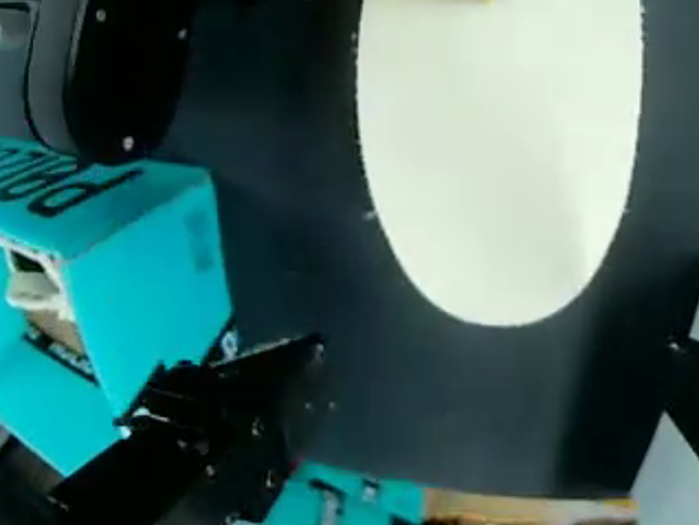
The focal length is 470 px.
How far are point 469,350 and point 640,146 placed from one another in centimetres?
19.5

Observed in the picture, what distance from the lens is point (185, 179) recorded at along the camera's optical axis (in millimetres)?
333

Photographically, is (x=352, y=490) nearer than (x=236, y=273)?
No

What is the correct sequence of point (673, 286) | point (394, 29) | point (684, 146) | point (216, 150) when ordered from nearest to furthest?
point (394, 29) < point (684, 146) < point (673, 286) < point (216, 150)

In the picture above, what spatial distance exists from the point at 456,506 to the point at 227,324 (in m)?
1.453

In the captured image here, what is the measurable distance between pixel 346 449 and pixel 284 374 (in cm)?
38.3

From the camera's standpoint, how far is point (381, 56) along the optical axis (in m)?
0.121

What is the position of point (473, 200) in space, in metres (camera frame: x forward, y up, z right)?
(0.125, 0.017, 0.034)

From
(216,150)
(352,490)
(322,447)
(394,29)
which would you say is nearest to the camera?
(394,29)

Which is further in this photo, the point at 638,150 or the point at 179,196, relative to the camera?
the point at 179,196

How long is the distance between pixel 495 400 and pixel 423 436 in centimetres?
8.2

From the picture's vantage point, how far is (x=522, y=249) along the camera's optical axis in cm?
12.3

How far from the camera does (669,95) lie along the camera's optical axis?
0.219 meters

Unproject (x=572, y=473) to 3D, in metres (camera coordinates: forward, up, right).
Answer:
(0.384, -0.216, 0.197)

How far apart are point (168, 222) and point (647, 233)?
12.78 inches

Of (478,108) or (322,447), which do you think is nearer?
(478,108)

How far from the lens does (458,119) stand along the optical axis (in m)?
0.121

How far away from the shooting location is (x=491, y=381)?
35.3 centimetres

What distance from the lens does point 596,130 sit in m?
0.111

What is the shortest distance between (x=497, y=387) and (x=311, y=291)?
166 millimetres

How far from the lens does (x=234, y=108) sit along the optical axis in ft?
1.031

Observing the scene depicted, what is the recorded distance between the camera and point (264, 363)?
99 mm

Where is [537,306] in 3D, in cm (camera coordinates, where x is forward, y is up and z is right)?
(12.5, -1.4, 5.3)
